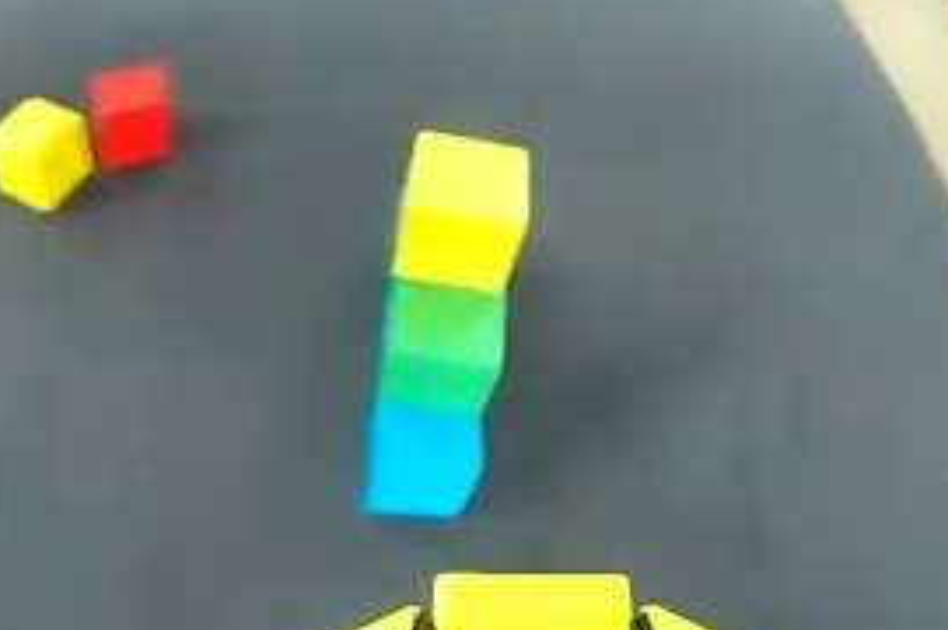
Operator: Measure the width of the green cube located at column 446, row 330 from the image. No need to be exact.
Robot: 30 mm
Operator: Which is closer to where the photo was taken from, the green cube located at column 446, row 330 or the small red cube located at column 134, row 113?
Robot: the green cube
